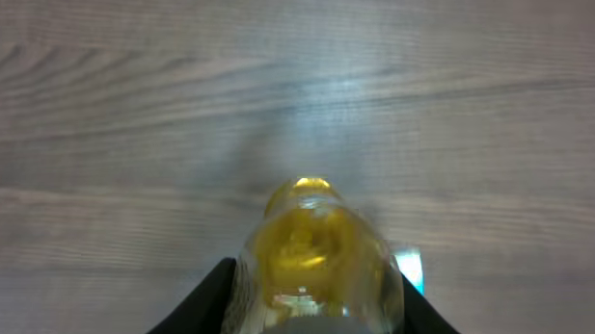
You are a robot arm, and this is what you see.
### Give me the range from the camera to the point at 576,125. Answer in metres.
0.30 metres, roughly.

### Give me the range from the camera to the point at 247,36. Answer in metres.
0.28 metres, roughly.

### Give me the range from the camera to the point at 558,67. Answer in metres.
0.30 metres, roughly.

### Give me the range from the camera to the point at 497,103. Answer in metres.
0.29 metres, roughly.

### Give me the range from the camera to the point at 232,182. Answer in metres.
0.28 metres, roughly.

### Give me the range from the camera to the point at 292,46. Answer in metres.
0.28 metres, roughly.

